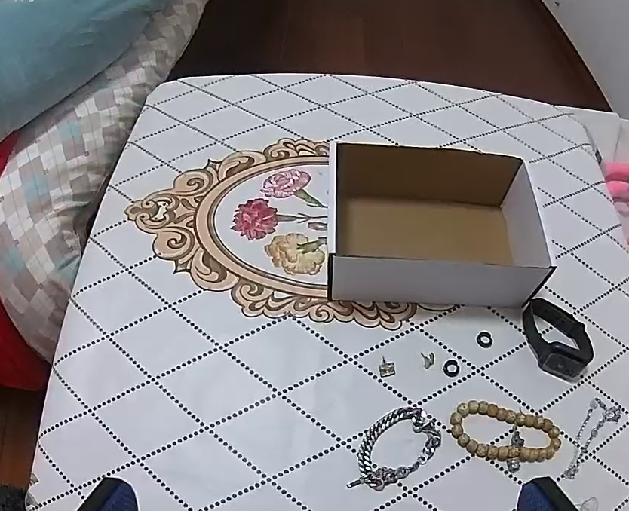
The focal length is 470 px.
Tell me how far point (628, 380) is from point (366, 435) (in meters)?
0.26

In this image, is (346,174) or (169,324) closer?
(169,324)

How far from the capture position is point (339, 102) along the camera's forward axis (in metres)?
0.53

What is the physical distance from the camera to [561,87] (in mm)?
1320

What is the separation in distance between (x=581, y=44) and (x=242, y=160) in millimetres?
1415

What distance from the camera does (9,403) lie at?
753 millimetres

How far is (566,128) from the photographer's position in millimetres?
525

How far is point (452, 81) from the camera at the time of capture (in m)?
1.29

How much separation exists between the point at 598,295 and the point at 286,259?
0.30 meters

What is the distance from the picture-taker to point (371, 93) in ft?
1.78

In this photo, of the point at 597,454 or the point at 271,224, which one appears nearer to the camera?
the point at 597,454

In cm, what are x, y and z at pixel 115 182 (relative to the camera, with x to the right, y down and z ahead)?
(-21.6, -8.8, 47.3)

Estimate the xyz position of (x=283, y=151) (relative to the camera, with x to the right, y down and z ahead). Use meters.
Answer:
(-0.033, -0.112, 0.487)

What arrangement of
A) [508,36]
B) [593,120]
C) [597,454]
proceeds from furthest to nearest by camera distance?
[508,36], [593,120], [597,454]

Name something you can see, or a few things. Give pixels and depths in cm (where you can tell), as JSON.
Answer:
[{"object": "empty white cardboard box", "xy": [442, 226], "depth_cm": 43.0}, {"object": "thick silver chain bracelet", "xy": [397, 448]}, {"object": "wooden bead bracelet", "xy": [506, 433]}, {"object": "thin silver chain", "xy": [588, 432]}, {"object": "table", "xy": [246, 407], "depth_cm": 34.0}, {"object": "black watch", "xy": [556, 337]}]

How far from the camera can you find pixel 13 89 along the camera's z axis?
41.9cm

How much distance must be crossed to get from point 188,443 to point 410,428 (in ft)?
0.57

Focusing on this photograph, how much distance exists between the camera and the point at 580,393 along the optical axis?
13.43 inches
